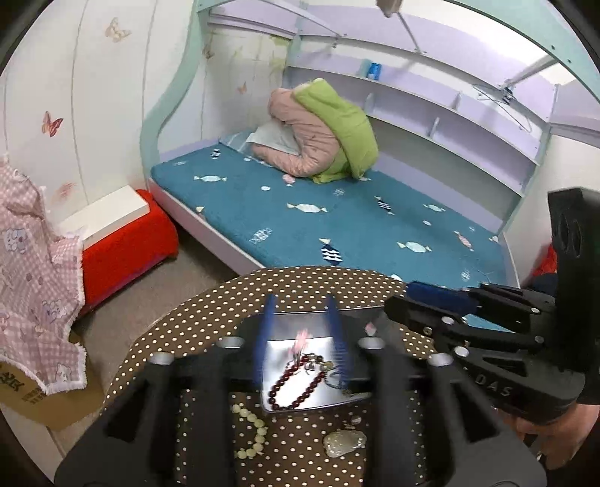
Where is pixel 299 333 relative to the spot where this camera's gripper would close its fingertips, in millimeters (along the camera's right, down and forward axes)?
(0, 66, 108)

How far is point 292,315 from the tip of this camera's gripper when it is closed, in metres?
0.086

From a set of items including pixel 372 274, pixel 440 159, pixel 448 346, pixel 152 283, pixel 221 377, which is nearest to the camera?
pixel 221 377

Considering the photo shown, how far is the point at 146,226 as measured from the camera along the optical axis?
2.901 ft

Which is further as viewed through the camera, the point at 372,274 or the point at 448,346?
the point at 372,274

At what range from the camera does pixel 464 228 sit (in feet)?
3.765

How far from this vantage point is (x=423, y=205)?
1.252 metres

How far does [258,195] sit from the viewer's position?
1.009 m

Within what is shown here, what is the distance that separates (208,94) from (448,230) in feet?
5.298

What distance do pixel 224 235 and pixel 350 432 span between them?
75.7 centimetres

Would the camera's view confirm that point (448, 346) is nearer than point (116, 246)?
Yes

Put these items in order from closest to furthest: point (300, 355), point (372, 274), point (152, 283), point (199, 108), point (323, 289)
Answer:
point (300, 355), point (323, 289), point (372, 274), point (152, 283), point (199, 108)

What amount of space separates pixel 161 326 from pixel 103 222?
888 mm

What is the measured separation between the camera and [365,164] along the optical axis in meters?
1.214

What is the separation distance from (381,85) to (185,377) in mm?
1634

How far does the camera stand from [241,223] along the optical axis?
0.845 meters

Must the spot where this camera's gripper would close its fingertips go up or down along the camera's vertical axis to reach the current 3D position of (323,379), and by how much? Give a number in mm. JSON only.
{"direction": "down", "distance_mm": 118}

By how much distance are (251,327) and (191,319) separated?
19.9 centimetres

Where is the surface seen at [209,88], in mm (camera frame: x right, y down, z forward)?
(-549, -920, 1086)

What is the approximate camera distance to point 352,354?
0.079 m

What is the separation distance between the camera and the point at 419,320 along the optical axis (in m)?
0.117

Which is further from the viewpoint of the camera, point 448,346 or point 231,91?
point 231,91

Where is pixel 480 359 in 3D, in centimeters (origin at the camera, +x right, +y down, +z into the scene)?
(8.0, 5.2, 6.8)

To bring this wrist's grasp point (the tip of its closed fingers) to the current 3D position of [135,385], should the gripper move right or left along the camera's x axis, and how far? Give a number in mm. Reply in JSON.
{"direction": "left", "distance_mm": 55}

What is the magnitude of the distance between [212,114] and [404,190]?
52.23 inches

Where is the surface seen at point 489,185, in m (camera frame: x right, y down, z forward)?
(1.224, -0.356, 1.074)

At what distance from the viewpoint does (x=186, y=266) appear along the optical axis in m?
1.140
